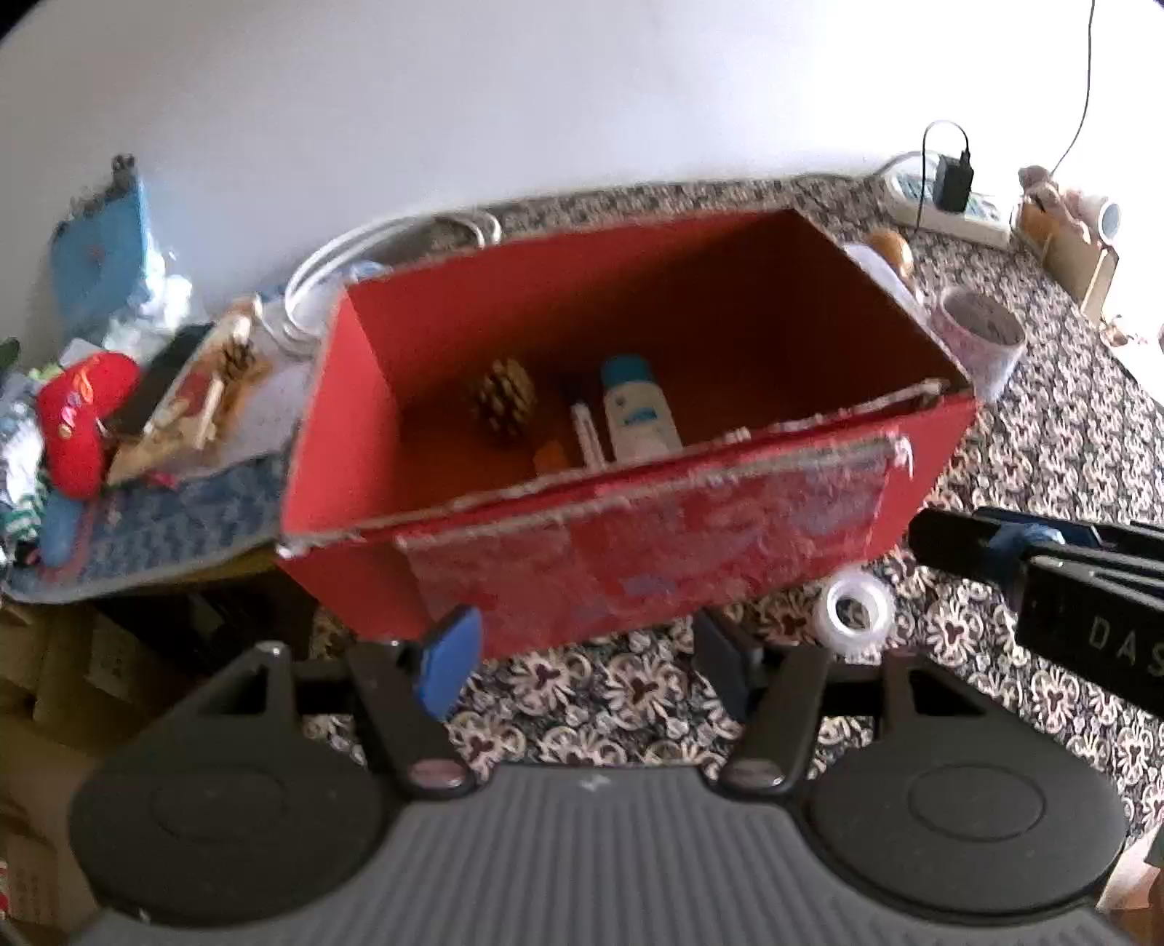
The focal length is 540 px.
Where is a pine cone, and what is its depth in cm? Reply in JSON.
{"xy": [503, 402], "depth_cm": 32.3}
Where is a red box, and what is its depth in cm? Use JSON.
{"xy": [794, 356], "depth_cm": 34.5}
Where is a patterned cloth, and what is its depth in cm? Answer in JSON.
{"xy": [1024, 464], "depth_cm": 30.6}
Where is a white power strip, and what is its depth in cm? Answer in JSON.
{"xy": [983, 225], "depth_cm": 46.2}
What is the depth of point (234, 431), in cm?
40.9
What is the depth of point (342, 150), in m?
0.506
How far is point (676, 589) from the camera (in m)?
0.241
